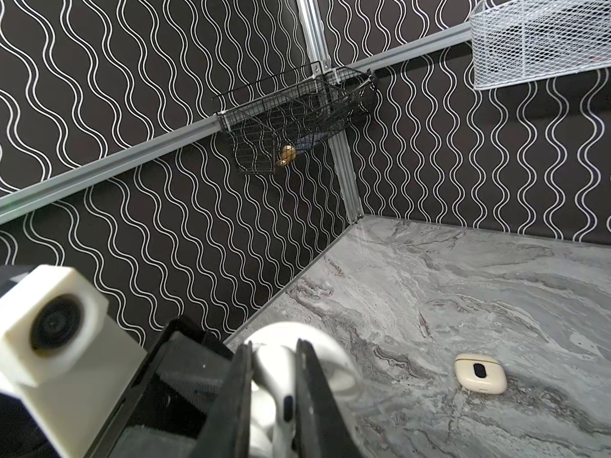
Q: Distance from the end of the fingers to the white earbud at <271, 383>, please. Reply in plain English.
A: The straight-line distance between the gripper tips and the white earbud at <271, 383> is 0.021 m.
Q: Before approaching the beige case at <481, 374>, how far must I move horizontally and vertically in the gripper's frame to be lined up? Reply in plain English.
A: The in-plane displacement from the gripper axis to the beige case at <481, 374> amounts to 0.265 m right and 0.258 m down.
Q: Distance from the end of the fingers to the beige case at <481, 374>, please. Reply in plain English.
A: The straight-line distance between the gripper tips and the beige case at <481, 374> is 0.403 m.
